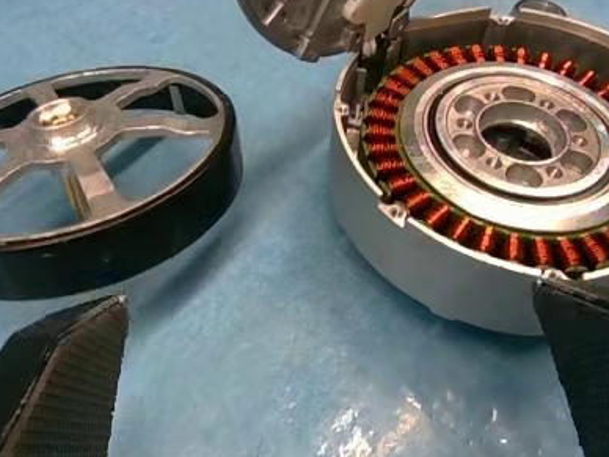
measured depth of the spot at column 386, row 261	0.14m
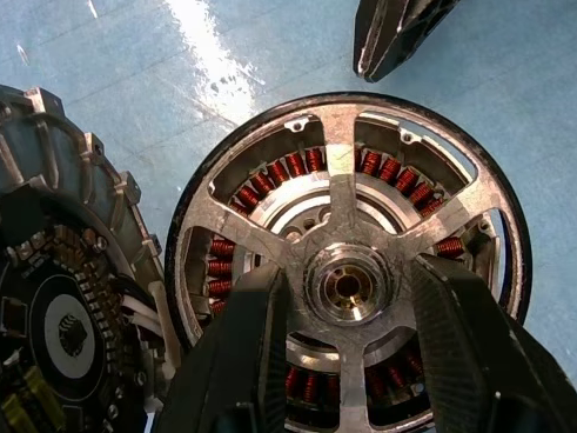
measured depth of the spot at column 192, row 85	0.18m
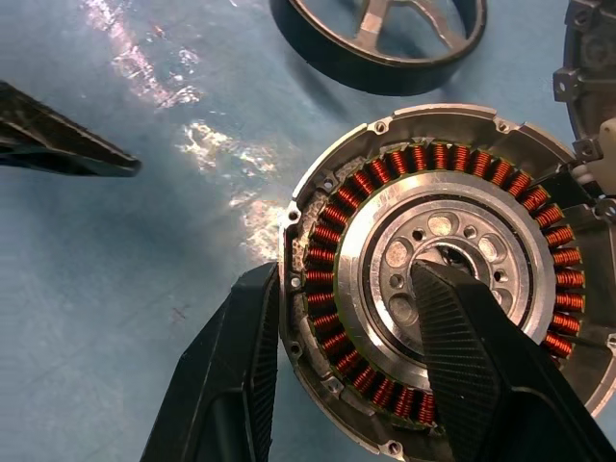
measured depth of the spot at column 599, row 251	0.11m
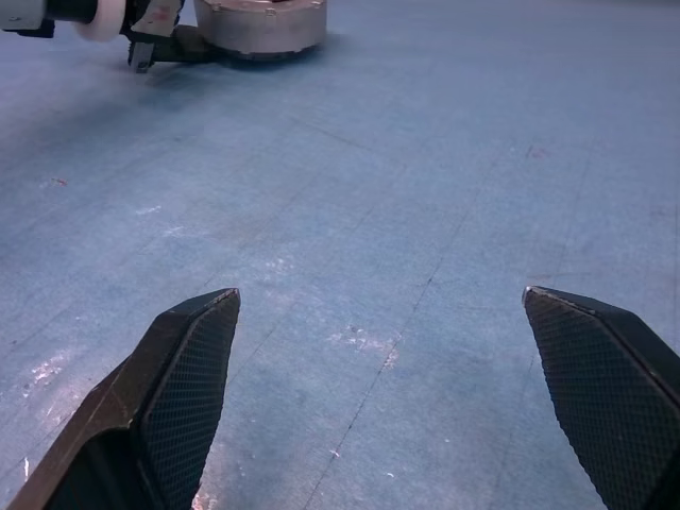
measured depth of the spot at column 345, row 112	0.27m
